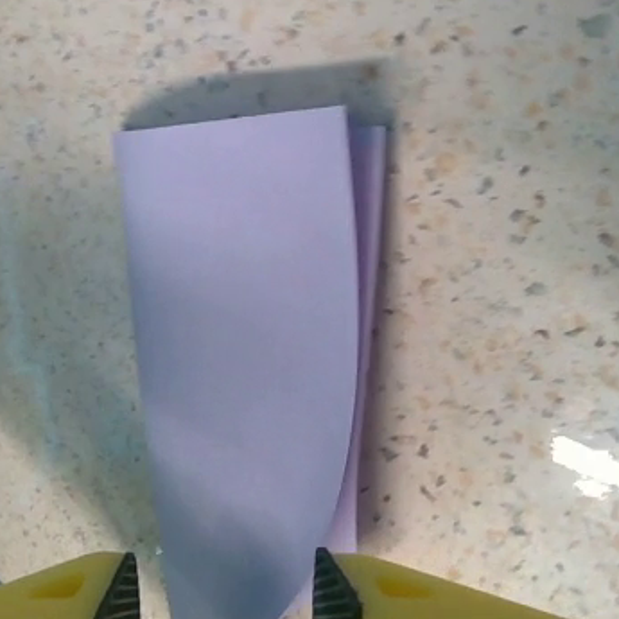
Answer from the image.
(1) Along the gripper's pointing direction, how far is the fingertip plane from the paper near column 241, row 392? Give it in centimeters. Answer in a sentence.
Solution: Projected onto the approach axis, the distance from the fingertips to the paper near column 241, row 392 comes to 9.5 centimeters.
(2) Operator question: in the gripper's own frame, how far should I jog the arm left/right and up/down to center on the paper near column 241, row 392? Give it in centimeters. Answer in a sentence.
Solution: To line the gripper up with the paper near column 241, row 392 in its own frame, it should move 0.5 centimeters to the right and 2.9 centimeters down.
